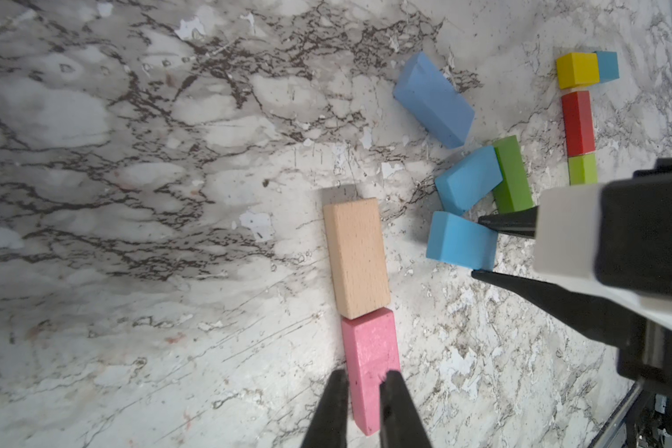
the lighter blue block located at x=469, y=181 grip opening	3.2 centimeters
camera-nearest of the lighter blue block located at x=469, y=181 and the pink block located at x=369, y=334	the pink block
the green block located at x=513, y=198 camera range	24.2 centimeters
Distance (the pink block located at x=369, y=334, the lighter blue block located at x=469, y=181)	12.3 centimeters
